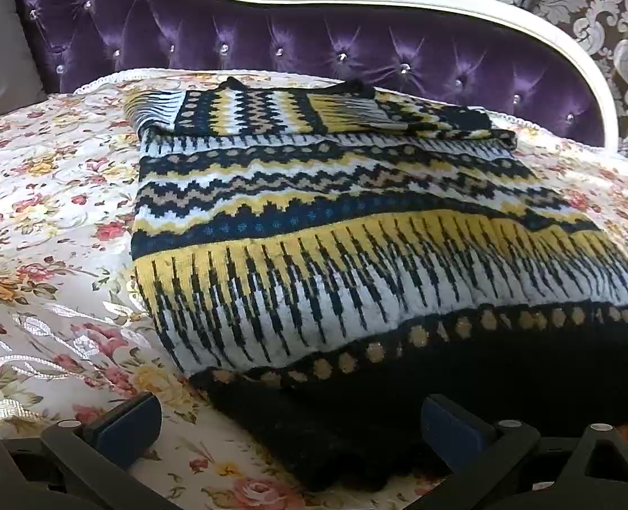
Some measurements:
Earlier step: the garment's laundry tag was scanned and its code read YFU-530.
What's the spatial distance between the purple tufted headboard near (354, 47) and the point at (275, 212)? About 17.7 inches
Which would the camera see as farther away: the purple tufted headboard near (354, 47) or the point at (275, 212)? The purple tufted headboard near (354, 47)
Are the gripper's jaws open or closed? Open
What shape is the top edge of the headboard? Curved, like an arch
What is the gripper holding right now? Nothing
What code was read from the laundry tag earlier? YFU-530
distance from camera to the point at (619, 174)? About 21.3 inches
